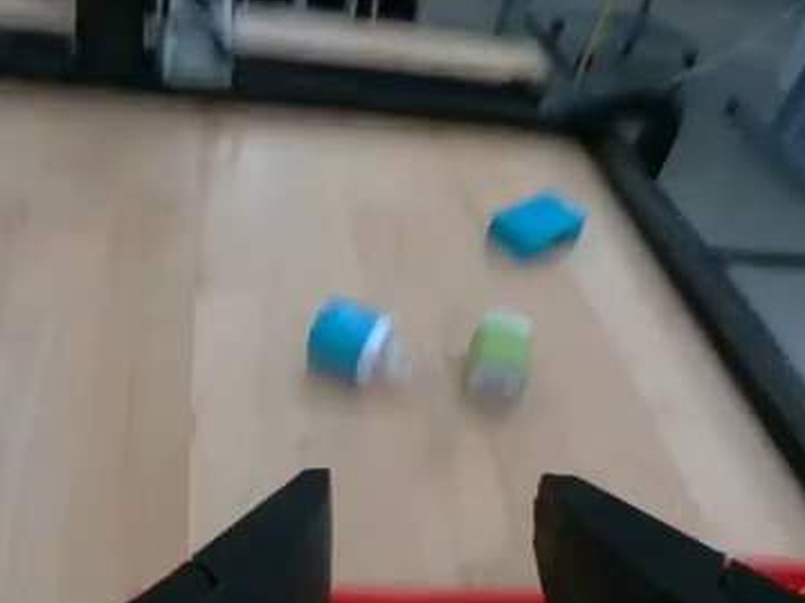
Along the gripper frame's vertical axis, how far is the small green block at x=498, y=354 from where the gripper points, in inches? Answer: 2.4in down
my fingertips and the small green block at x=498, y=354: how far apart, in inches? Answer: About 9.9in
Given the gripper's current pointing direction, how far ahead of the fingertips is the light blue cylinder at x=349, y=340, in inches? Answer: About 9.1in
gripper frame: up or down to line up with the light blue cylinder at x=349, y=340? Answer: Down
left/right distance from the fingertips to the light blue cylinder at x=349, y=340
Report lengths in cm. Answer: 1.6cm to the left
